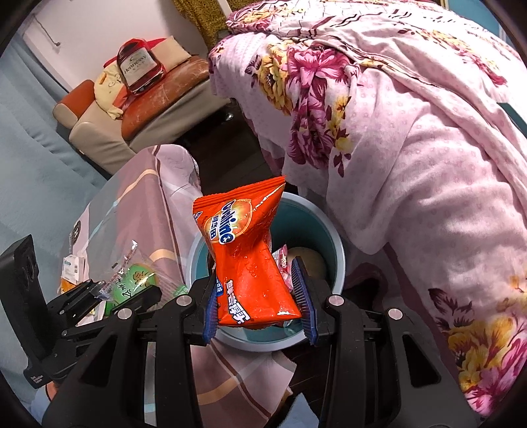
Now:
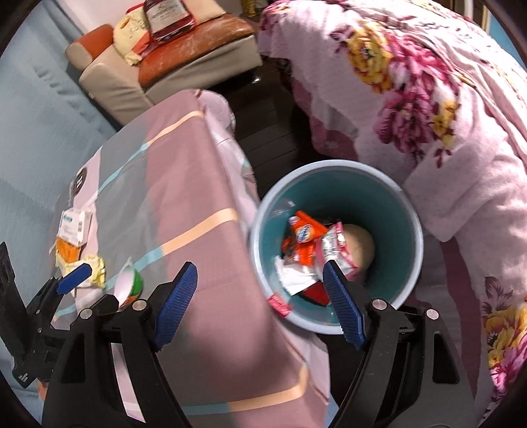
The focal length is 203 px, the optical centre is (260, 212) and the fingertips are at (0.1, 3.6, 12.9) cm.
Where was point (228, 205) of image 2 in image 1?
[162, 247]
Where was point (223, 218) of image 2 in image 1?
[157, 257]
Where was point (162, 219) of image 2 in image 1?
[125, 259]
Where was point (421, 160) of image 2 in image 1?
[329, 172]
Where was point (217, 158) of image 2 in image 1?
[163, 208]
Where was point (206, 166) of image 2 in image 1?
[150, 216]
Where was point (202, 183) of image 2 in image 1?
[148, 230]
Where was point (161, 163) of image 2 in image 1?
[125, 216]
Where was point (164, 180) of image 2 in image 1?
[126, 229]
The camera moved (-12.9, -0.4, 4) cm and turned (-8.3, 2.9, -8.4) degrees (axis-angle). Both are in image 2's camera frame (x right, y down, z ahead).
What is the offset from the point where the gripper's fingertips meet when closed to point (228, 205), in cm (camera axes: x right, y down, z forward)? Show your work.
Match in image 1: (162, 247)
Lens distortion: too large to triangulate
Estimated depth ~ 23.6 cm
Right of the camera = (x - centre x) * depth / focal length = (228 - 260) * 23.6 / 203 = -3.7 cm
Down from the camera = (y - centre y) * depth / focal length = (205 - 212) * 23.6 / 203 = -0.8 cm
Offset = (right, down, depth) - fingertips = (-3.7, -0.8, 23.6) - (0.1, 3.6, 12.9) = (-3.8, -4.4, 10.7) cm
Would the fingertips close on that exact spot? no
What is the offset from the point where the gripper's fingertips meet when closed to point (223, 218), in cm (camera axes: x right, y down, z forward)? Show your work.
Match in image 1: (157, 257)
Lens distortion: too large to triangulate
Estimated depth ~ 22.6 cm
Right of the camera = (x - centre x) * depth / focal length = (223 - 260) * 22.6 / 203 = -4.1 cm
Down from the camera = (y - centre y) * depth / focal length = (218 - 212) * 22.6 / 203 = 0.7 cm
Offset = (right, down, depth) - fingertips = (-4.1, 0.7, 22.6) - (0.1, 3.6, 12.9) = (-4.2, -2.9, 9.7) cm
Would the fingertips close on that exact spot? no
